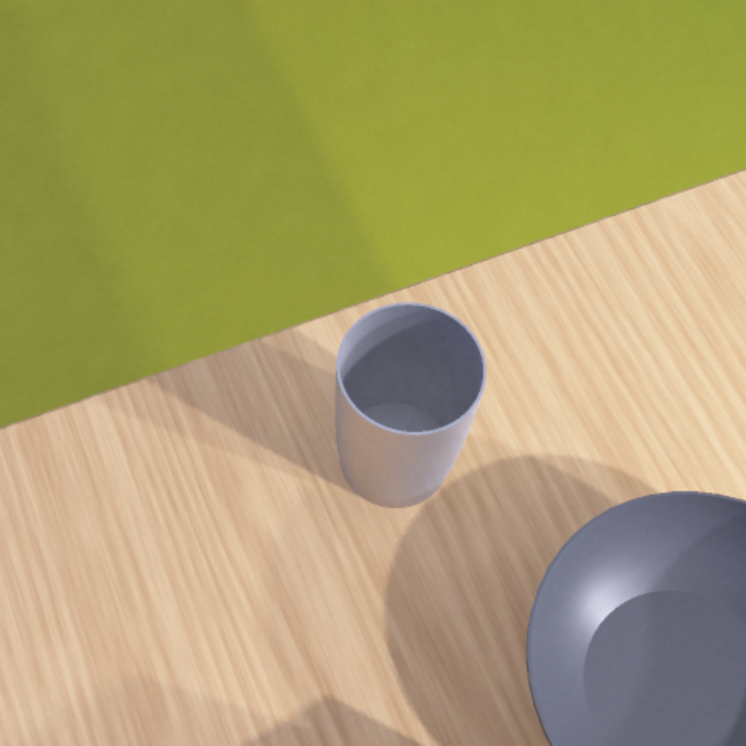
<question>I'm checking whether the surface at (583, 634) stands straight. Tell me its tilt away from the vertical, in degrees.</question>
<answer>56</answer>
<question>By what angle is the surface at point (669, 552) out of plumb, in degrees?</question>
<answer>49</answer>
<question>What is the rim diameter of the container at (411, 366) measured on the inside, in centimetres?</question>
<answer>4.8</answer>
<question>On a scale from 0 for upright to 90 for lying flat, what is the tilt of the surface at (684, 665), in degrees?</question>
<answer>90</answer>
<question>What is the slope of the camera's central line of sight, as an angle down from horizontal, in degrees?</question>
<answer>62</answer>
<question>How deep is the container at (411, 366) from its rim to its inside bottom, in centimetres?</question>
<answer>7.0</answer>
